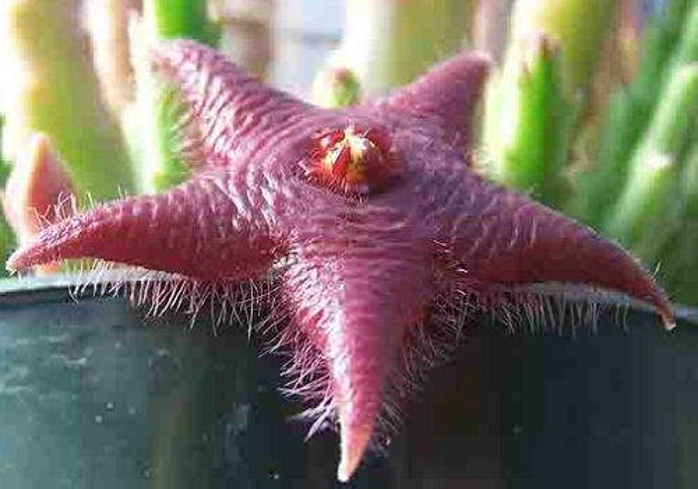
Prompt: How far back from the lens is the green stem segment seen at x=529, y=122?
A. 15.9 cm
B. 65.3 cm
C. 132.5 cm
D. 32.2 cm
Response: D. 32.2 cm

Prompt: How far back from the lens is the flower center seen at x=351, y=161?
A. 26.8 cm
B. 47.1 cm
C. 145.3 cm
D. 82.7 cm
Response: A. 26.8 cm

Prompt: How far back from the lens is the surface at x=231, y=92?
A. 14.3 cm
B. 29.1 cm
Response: B. 29.1 cm

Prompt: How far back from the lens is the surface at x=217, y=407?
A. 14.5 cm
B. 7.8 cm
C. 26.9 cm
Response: C. 26.9 cm

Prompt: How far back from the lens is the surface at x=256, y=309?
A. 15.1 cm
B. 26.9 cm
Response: B. 26.9 cm

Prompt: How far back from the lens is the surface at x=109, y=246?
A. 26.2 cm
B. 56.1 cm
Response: A. 26.2 cm

